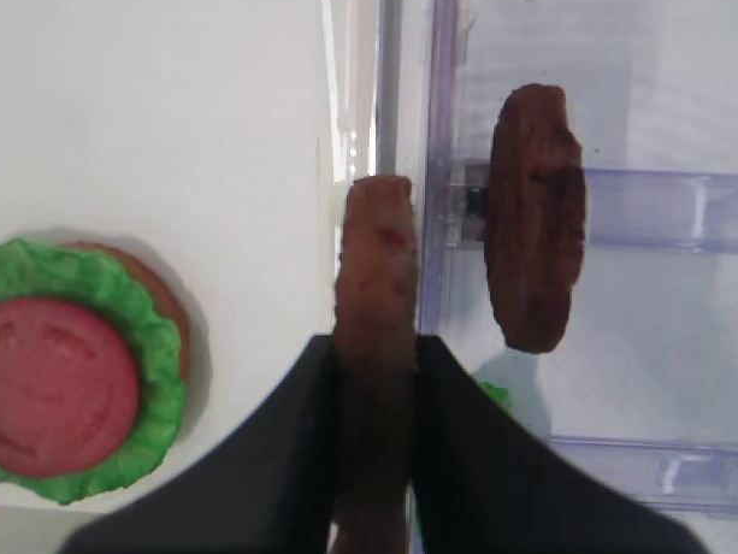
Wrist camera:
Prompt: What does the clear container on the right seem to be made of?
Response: Clear plastic

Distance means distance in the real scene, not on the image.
Prompt: I'm wondering how far the point at 438,122 is from the point at 673,57.
Response: 10 cm

Prompt: Are the camera and the dark-brown meat patty located at 377,266 more than 7 cm apart?
Response: Yep

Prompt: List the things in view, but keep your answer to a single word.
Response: Food

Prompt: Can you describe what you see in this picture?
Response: Your dark gripper fingers hold a brown patty-like piece above clear plastic containers, with a similar brown piece on the right and a toy-like stack of tomato and lettuce on a brown base at the left.

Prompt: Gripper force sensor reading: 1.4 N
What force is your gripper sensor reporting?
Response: 1.4 N

